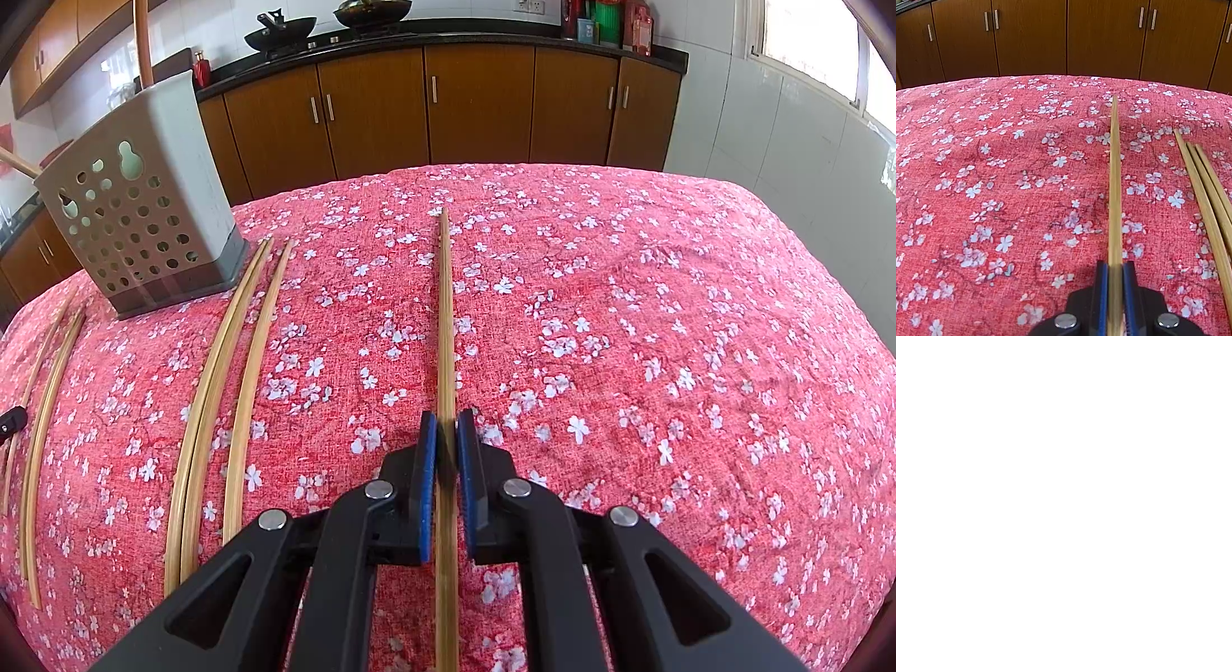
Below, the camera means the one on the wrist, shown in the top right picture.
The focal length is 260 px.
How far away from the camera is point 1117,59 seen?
1260mm

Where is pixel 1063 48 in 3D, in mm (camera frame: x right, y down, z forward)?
(-25, -616, 1265)

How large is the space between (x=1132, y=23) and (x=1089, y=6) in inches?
8.68

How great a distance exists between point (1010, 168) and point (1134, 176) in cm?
8.4

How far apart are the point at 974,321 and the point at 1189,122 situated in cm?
22.1

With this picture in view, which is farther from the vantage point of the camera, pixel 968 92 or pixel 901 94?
pixel 901 94

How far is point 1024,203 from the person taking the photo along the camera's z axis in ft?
0.518

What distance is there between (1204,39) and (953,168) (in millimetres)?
1332

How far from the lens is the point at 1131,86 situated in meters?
0.266

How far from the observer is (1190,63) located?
117.8 centimetres

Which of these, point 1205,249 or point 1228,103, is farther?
point 1228,103

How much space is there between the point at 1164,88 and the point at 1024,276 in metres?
0.236

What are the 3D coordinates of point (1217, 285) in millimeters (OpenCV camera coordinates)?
(79, 60, 109)

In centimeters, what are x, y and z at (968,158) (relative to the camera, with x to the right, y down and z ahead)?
(-7.3, -0.9, 19.2)

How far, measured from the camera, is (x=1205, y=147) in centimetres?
19.0

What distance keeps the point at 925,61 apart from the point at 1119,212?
1704mm

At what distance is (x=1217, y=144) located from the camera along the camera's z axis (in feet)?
0.633

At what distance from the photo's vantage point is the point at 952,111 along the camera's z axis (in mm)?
250

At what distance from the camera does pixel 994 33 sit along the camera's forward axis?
1242mm

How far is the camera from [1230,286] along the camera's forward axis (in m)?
0.104

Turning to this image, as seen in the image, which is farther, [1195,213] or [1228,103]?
[1228,103]

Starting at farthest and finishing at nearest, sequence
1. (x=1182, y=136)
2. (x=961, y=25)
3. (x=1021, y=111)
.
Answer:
(x=961, y=25) > (x=1021, y=111) > (x=1182, y=136)

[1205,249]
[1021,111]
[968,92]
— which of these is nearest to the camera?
[1205,249]
